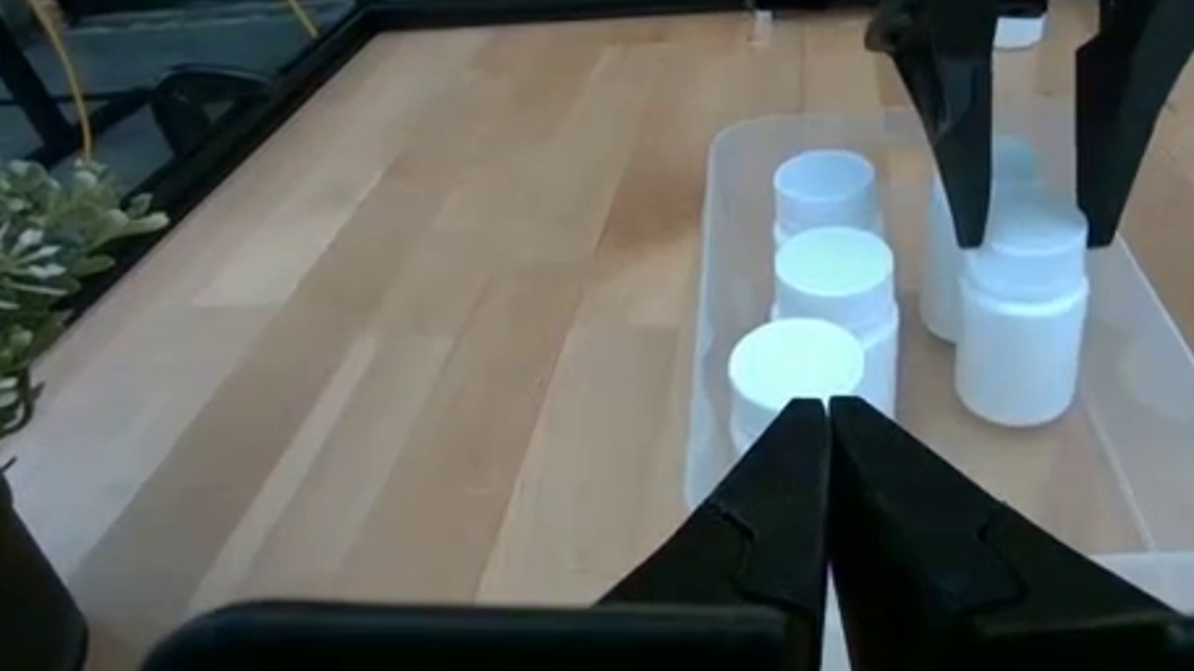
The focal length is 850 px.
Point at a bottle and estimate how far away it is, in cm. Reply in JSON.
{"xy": [1022, 273], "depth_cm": 26.1}
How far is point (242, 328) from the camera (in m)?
0.38
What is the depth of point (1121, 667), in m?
0.04
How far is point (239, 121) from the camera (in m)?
0.52
